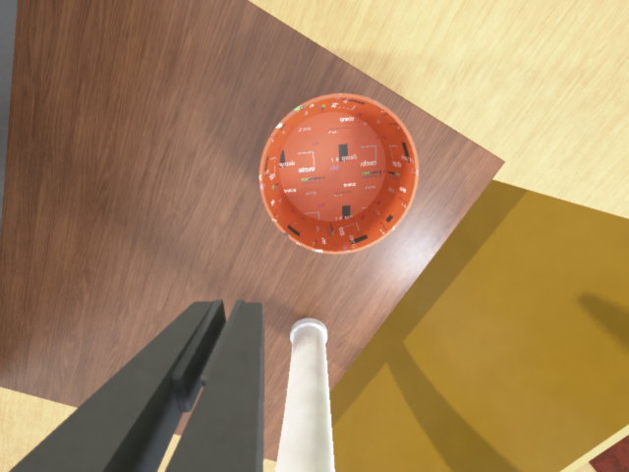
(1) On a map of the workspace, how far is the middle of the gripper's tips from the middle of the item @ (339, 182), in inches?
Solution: ~2.9 in
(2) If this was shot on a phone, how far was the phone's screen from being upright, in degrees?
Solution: ~67°
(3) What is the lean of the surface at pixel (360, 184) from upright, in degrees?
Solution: ~90°
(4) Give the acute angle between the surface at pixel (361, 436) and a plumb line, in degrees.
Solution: ~0°
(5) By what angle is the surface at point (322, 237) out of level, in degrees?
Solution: ~85°
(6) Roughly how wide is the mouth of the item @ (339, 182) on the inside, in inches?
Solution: ~8.9 in
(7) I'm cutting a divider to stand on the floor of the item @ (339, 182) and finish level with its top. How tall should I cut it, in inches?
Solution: ~4.5 in
